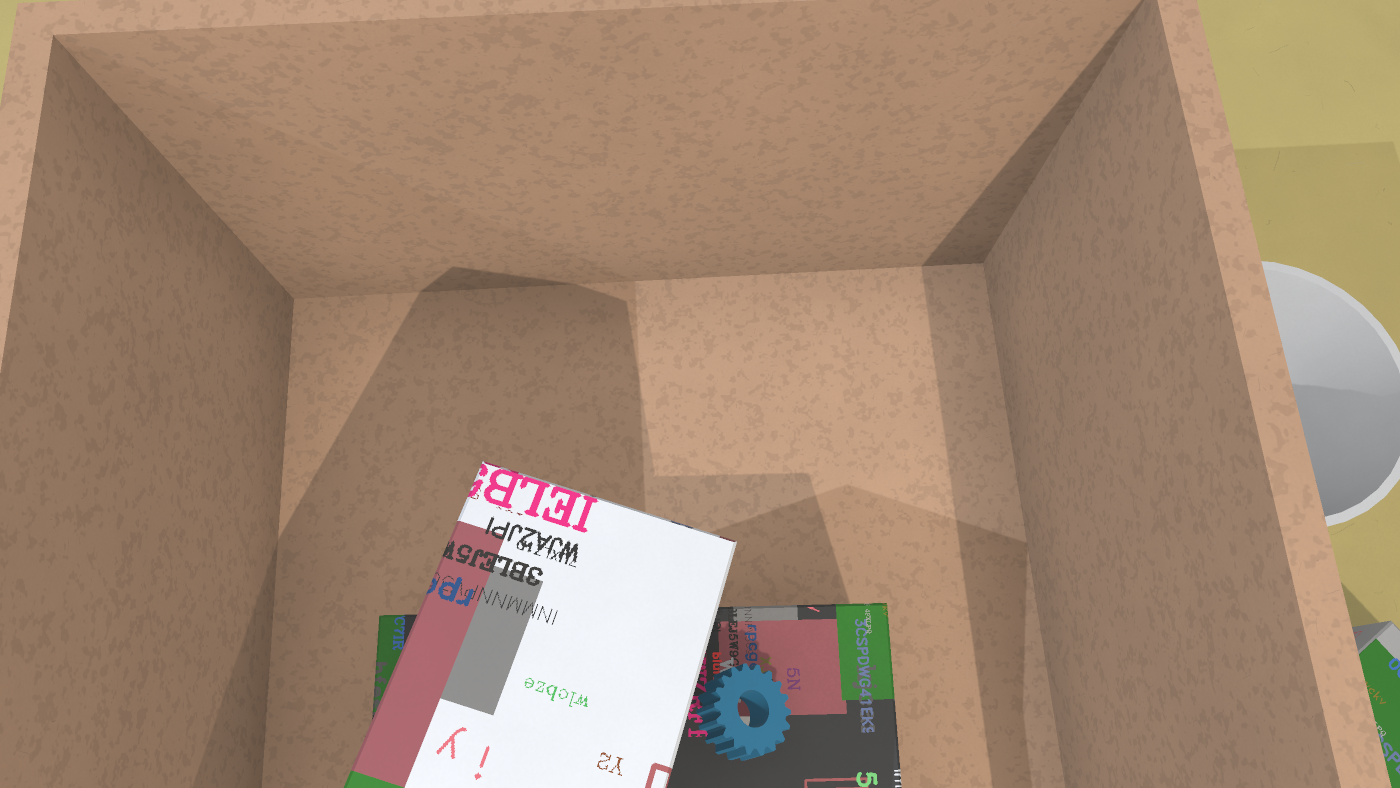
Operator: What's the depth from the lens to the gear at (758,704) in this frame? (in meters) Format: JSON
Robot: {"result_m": 0.304}
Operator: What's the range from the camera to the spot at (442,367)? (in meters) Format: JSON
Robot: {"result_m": 0.413}
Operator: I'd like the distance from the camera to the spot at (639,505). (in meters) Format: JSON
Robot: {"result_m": 0.396}
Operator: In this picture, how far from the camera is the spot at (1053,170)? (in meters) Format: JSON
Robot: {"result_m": 0.346}
